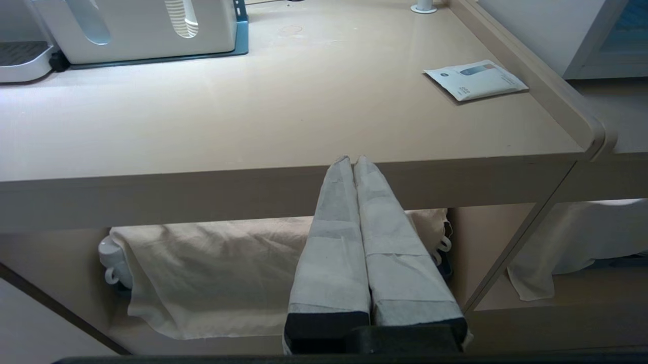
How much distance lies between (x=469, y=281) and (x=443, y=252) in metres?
0.081

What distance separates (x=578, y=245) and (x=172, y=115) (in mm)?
844

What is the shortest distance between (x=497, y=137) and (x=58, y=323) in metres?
0.812

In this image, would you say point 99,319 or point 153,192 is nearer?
point 153,192

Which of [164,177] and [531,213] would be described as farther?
[531,213]

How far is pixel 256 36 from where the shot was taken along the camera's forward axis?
0.621 metres

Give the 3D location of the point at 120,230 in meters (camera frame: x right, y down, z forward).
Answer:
(-0.424, 0.093, 0.681)

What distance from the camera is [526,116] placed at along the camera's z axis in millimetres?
430

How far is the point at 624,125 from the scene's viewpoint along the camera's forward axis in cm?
42.0

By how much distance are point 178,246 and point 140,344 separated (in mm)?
286

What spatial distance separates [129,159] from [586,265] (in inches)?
37.85

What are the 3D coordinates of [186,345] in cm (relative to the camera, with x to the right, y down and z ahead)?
(-32.9, 38.1, 77.7)

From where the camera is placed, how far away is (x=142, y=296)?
0.722 metres

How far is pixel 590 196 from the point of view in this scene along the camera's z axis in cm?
45.8

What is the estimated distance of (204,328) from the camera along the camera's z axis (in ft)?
2.384

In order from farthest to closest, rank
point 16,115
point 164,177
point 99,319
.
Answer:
point 99,319
point 16,115
point 164,177

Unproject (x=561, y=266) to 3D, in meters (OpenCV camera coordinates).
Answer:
(0.557, 0.191, 0.765)

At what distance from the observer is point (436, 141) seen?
39.8 cm

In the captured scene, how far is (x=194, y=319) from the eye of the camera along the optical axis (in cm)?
73.0

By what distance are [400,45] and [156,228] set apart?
0.607 m

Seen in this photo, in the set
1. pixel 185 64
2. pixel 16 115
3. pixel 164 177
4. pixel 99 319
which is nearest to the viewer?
pixel 164 177

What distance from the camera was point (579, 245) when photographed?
720mm

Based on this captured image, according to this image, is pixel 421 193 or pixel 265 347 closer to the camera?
pixel 421 193
